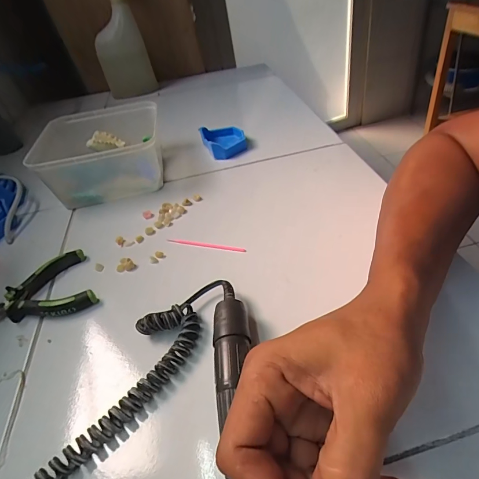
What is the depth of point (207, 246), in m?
0.369
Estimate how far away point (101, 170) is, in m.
0.448
